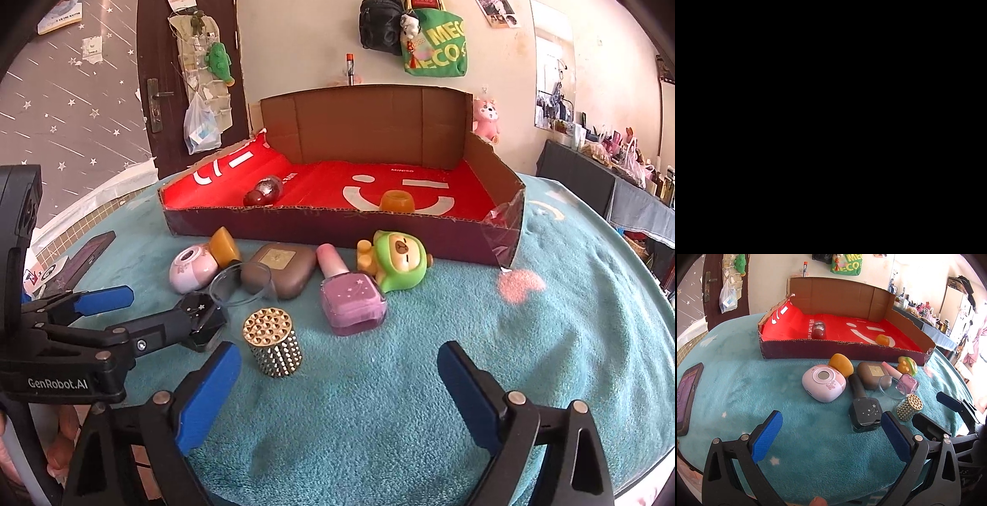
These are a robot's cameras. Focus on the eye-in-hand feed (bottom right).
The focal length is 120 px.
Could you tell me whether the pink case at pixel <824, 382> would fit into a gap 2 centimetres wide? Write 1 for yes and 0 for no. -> 0
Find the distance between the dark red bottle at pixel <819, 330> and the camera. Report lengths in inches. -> 8.8 inches
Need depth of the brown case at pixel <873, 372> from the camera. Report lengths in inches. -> 6.6 inches
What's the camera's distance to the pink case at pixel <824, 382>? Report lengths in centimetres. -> 13.4 centimetres
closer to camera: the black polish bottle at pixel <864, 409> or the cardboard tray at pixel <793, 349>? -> The black polish bottle
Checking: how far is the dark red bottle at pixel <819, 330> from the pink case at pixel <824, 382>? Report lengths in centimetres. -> 13.4 centimetres
